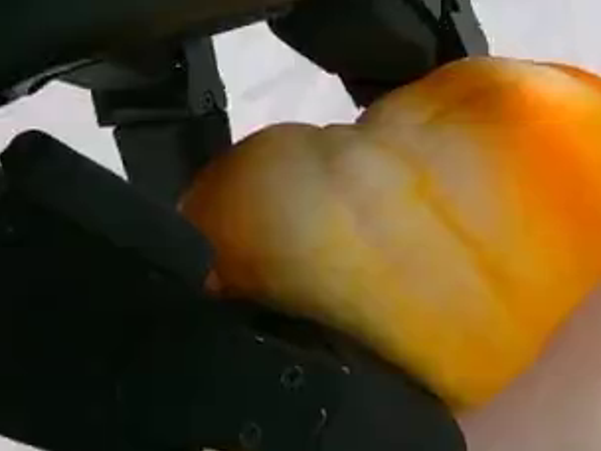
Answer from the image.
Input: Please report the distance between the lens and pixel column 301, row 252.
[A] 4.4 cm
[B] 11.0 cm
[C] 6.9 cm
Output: [B] 11.0 cm
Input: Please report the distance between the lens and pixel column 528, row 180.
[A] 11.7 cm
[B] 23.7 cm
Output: [A] 11.7 cm
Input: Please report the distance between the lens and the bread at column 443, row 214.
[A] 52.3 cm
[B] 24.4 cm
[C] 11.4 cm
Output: [C] 11.4 cm
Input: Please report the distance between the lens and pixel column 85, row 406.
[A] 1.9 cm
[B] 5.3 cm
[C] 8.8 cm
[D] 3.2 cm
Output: [C] 8.8 cm
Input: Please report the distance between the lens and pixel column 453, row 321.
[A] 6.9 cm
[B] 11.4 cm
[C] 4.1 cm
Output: [B] 11.4 cm
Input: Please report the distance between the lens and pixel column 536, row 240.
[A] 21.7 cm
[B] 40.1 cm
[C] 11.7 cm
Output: [C] 11.7 cm
